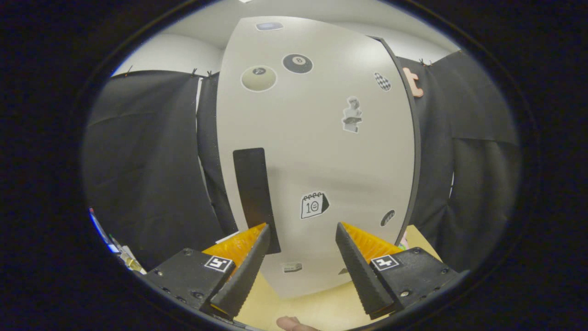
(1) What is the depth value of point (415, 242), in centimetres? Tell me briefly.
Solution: The range from the camera to point (415, 242) is 53.5 cm.
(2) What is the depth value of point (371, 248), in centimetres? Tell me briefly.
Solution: The range from the camera to point (371, 248) is 9.3 cm.
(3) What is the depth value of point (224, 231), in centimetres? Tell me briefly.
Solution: The range from the camera to point (224, 231) is 98.2 cm.
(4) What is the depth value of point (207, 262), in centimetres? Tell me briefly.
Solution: The range from the camera to point (207, 262) is 6.4 cm.
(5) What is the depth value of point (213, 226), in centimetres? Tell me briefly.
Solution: The range from the camera to point (213, 226) is 89.7 cm.
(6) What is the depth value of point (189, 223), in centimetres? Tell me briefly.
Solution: The range from the camera to point (189, 223) is 74.0 cm.
